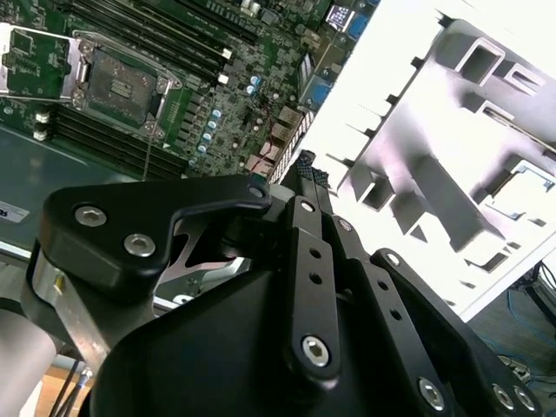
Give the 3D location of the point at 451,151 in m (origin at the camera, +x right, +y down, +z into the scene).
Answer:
(0.186, -0.059, 0.365)

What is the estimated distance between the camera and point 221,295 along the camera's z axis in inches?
2.97

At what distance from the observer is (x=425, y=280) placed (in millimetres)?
469

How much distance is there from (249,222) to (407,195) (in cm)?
32.9

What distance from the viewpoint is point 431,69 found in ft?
1.06

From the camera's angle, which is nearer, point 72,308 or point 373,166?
point 72,308

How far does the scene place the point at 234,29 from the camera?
11.72 inches

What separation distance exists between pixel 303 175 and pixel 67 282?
0.10 m

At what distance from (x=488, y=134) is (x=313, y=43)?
0.23 metres

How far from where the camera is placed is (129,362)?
5.4cm

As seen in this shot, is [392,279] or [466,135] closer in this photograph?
[392,279]

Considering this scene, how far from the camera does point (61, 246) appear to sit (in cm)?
7.0

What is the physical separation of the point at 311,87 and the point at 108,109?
0.23 metres

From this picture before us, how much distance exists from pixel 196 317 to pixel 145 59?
1.014ft

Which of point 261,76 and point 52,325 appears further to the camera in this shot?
point 261,76

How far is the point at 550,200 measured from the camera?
0.40 meters

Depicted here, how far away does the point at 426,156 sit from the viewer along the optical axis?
0.37 meters

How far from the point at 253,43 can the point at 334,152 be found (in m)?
0.14

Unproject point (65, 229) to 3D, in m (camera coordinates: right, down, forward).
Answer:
(-0.043, 0.005, 0.069)

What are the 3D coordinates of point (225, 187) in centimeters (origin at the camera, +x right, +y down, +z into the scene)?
(-1.6, -0.6, 10.8)

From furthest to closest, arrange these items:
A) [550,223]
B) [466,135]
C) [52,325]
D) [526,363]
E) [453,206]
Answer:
[526,363] > [550,223] > [466,135] > [453,206] > [52,325]

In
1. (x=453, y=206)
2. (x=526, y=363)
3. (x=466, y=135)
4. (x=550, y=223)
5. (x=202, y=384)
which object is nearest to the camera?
(x=202, y=384)

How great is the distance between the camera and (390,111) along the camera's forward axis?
34.8 cm
